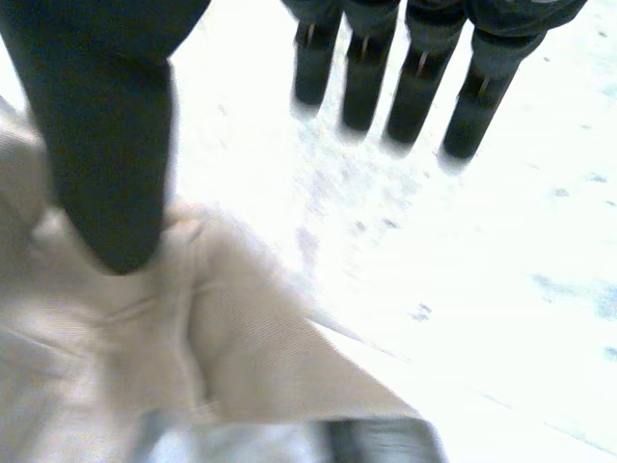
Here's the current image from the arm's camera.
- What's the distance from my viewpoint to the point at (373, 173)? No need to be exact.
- The point at (373, 173) lies at roughly 52 centimeters from the camera.
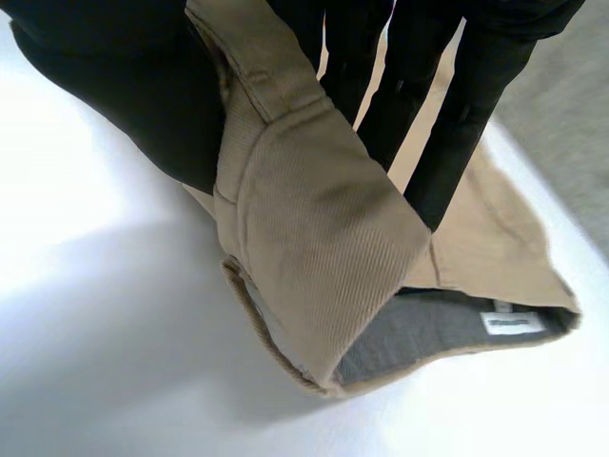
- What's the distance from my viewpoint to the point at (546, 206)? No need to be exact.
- The point at (546, 206) lies at roughly 55 centimeters from the camera.
